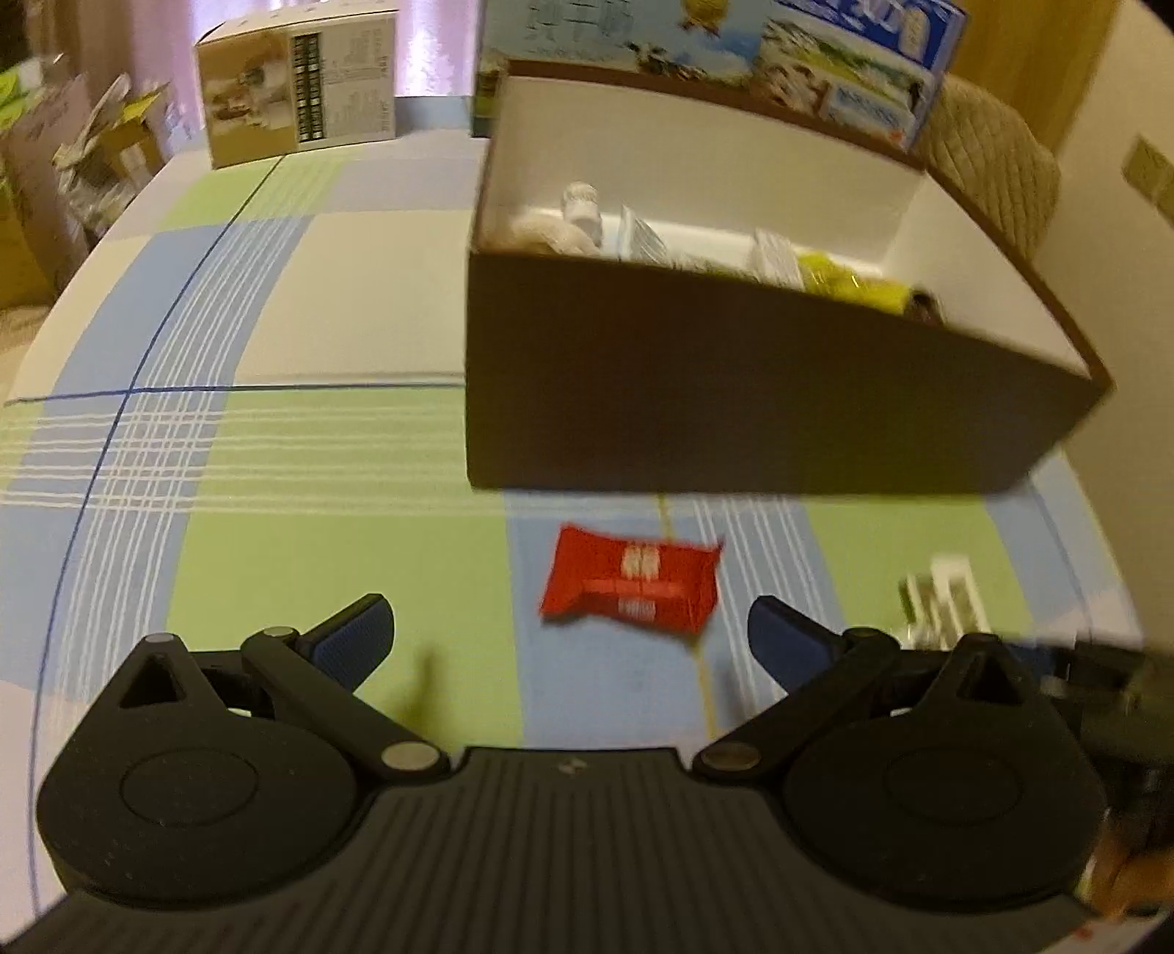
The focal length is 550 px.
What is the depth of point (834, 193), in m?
0.358
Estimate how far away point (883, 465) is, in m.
0.239
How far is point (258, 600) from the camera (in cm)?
19.0
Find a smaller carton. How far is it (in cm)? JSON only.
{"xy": [295, 78], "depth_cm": 33.6}
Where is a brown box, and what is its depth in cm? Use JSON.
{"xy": [609, 376], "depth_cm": 18.1}
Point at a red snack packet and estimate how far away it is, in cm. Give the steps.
Pixel: (662, 584)
Edges: (551, 570), (716, 591)
Size in the image = sqrt((716 - 551)**2 + (591 - 570)**2) = 166 px
Real size ~ 6.3 cm
Distance from the camera = focal length * real size / size in the image = 550 * 6.3 / 166 = 20.9 cm
